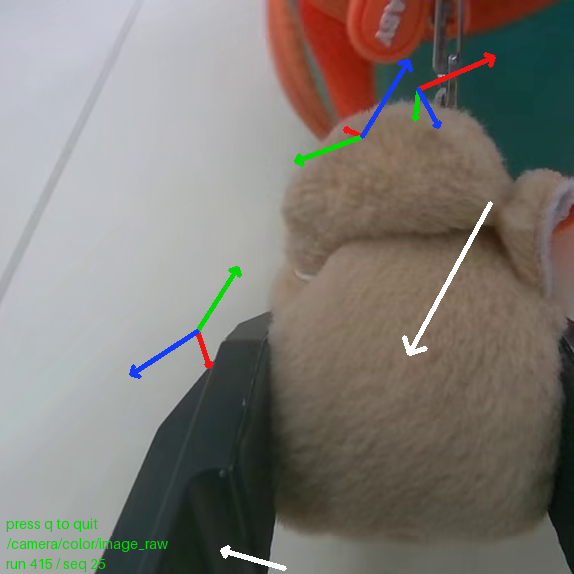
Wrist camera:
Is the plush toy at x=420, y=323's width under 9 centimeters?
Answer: yes
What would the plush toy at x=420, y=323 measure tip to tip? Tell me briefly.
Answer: Approximately 6.9 centimeters.
